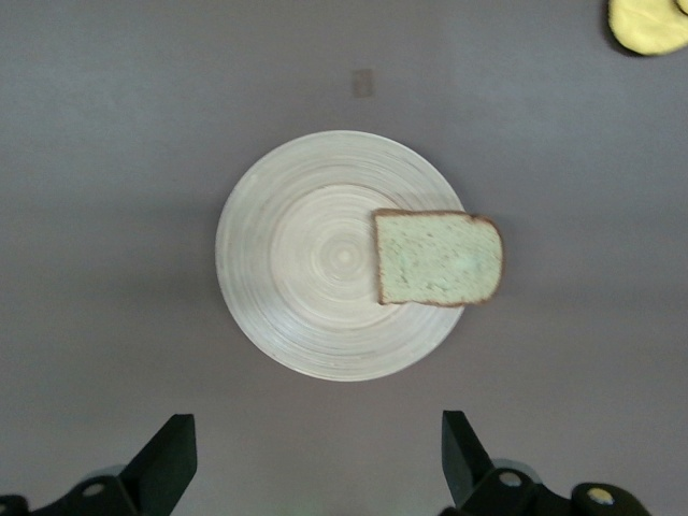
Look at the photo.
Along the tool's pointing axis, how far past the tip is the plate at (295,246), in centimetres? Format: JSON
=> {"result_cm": 35.3}
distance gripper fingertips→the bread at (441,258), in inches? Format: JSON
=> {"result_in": 13.1}
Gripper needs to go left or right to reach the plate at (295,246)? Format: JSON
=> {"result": "left"}
